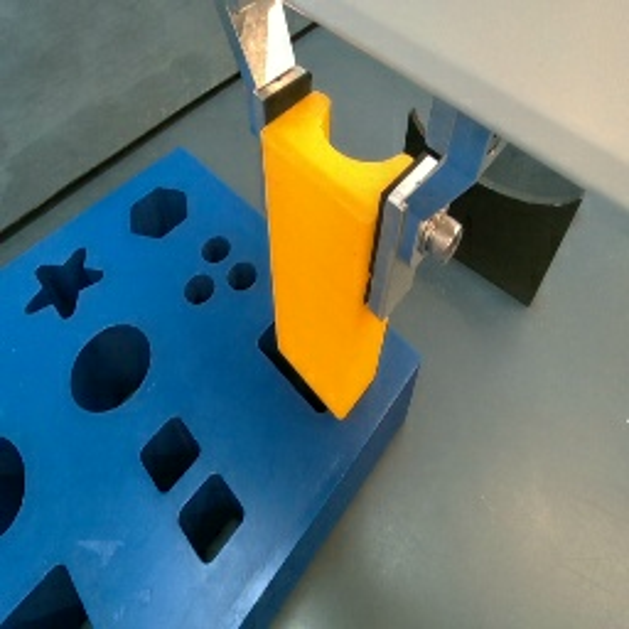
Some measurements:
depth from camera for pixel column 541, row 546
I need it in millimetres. 205 mm
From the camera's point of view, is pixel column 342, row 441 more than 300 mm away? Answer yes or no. no
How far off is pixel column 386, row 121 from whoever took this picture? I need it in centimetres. 40.5 cm
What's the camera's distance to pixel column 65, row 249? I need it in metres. 0.252 m
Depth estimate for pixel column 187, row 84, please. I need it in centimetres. 42.1 cm
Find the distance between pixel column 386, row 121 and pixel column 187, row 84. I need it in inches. 8.6 in
